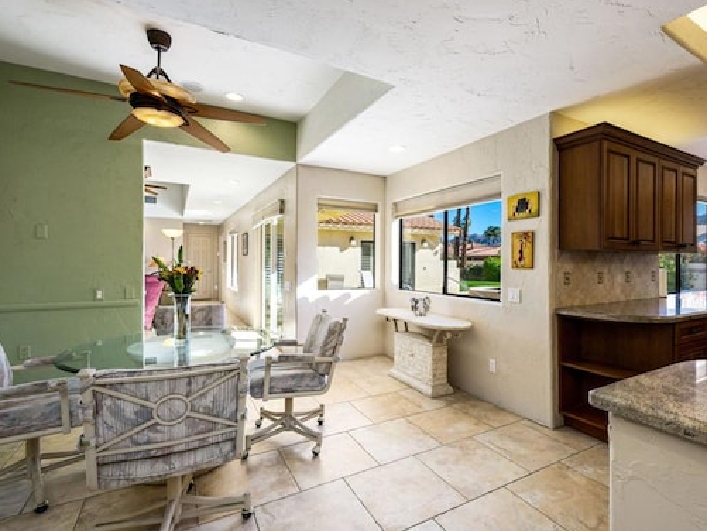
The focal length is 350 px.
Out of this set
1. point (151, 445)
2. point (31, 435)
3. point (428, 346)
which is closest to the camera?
point (151, 445)

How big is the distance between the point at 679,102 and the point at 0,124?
5.48 m

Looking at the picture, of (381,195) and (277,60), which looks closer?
(277,60)

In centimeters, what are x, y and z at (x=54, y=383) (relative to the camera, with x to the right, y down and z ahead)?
(-165, 65, 208)

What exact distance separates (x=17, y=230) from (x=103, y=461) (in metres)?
2.74

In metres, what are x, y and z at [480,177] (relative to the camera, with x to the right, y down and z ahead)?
(1.26, -0.87, 3.40)

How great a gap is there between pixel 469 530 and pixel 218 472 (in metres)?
1.53

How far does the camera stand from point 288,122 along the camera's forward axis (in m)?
4.30

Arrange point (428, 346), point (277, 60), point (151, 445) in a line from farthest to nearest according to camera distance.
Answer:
1. point (428, 346)
2. point (277, 60)
3. point (151, 445)

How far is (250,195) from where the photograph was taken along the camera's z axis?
6.56 m

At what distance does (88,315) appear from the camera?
343 centimetres

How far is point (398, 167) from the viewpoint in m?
4.45

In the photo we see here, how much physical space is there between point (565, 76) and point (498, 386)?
2.54 meters

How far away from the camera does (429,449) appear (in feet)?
8.18

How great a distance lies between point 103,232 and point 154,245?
7.29m

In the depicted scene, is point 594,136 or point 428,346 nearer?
point 594,136

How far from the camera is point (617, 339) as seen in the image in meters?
2.67

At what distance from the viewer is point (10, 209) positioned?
319 cm

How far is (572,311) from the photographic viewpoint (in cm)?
266

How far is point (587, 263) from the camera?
2985 mm

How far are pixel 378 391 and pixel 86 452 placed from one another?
2.56 m

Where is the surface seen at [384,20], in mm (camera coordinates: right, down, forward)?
(167, -1263, 1803)
